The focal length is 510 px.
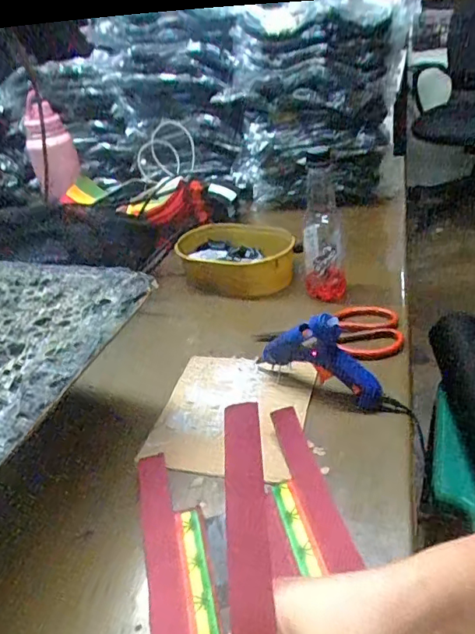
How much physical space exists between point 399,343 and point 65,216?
19.92 inches

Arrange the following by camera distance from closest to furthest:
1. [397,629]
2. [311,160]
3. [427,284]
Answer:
[397,629] → [311,160] → [427,284]

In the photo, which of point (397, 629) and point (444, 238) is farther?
point (444, 238)

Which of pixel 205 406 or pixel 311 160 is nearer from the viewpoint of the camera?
pixel 205 406

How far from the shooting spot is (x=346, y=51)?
32.20 inches

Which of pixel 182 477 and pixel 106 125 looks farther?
pixel 106 125

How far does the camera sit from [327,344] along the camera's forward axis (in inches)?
19.73

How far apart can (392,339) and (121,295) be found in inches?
12.81

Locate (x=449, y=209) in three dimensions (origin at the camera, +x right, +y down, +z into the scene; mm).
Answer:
(881, -448, 2098)

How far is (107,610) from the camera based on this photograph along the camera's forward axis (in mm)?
385

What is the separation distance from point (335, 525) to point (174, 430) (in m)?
0.19

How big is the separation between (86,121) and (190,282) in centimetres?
52.7

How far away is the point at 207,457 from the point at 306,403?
0.382 ft

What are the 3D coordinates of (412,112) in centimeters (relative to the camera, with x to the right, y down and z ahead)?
(86.1, -100.6, 248.8)

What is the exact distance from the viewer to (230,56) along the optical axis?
35.30 inches

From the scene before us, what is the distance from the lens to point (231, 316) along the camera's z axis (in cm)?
67.7

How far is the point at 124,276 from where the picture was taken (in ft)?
1.66

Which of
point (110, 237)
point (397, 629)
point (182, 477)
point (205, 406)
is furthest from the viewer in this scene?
point (110, 237)

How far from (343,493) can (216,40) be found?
0.80 meters

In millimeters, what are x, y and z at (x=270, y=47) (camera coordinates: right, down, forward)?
(55, -449, 843)

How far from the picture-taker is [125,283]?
19.60 inches

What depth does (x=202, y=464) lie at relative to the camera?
0.48 metres

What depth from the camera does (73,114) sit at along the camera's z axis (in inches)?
41.85
